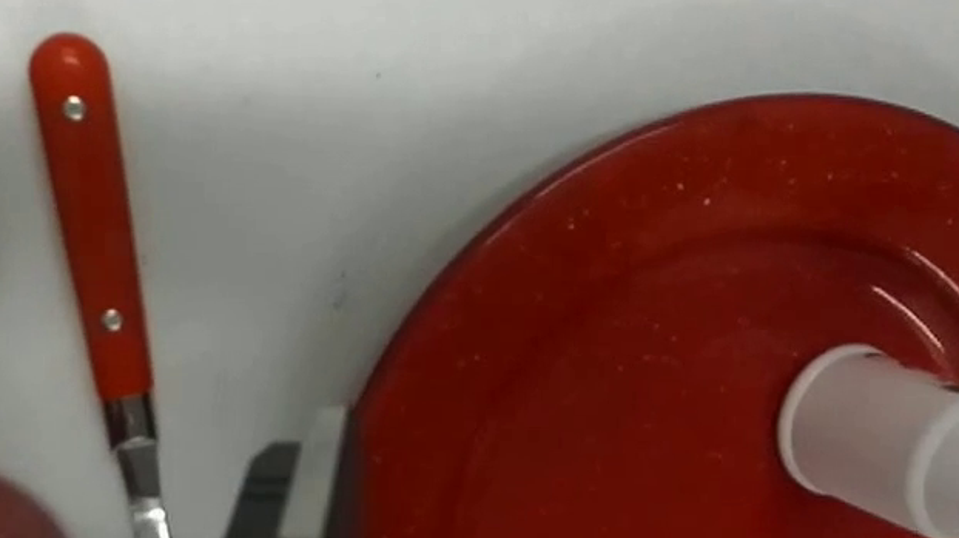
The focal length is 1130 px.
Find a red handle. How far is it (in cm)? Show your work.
Position in the image: (70, 65)
Endpoints: (61, 34), (133, 395)
Apparent span = √((133 - 61)² + (395 - 34)²) = 368 px
Physical span ≈ 8.7 cm
Distance = focal length · physical span / apparent span = 1130 · 8.7 / 368 = 26.7 cm
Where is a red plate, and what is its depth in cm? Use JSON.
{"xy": [782, 227], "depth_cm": 30.6}
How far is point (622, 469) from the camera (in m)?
0.32
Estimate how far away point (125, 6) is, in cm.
26.6
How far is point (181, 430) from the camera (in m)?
0.29
